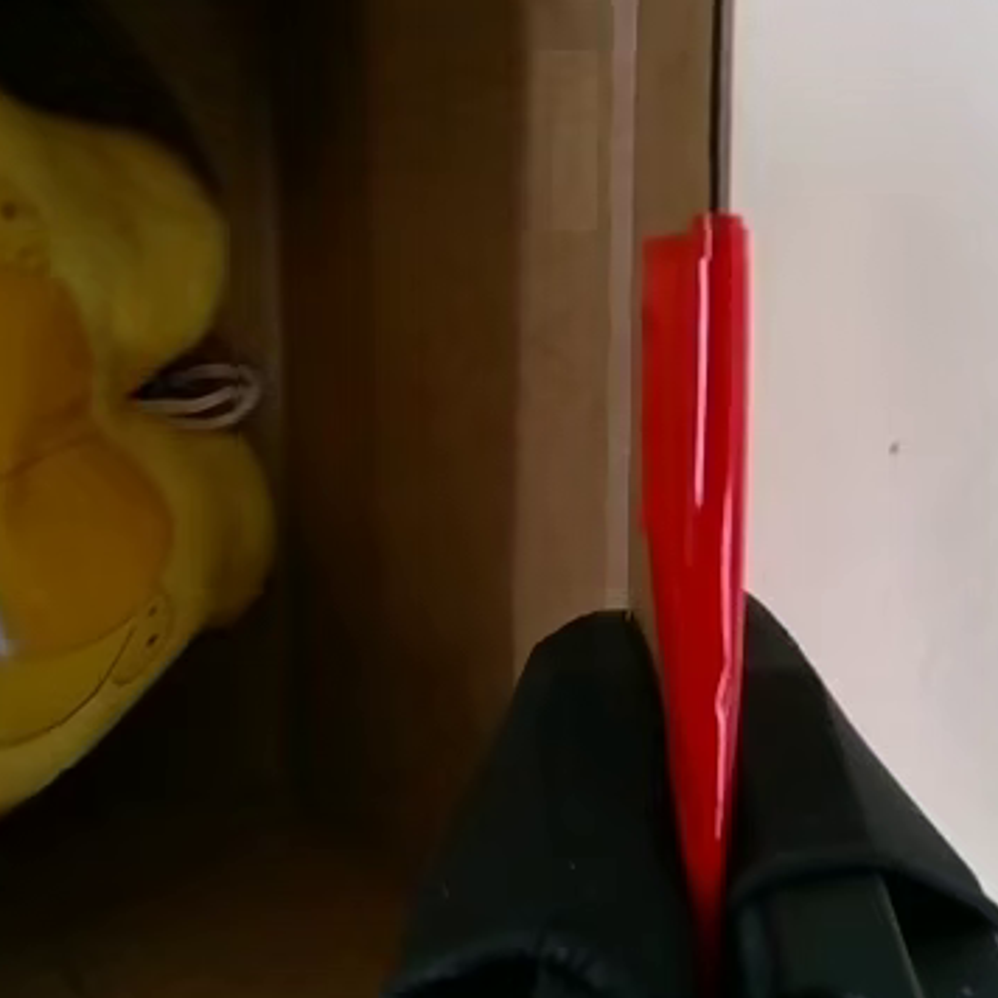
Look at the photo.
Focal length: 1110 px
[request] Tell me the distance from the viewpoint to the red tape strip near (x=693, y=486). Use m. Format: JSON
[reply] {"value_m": 0.066}
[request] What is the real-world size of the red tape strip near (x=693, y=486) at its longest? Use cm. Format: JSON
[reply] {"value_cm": 4.0}
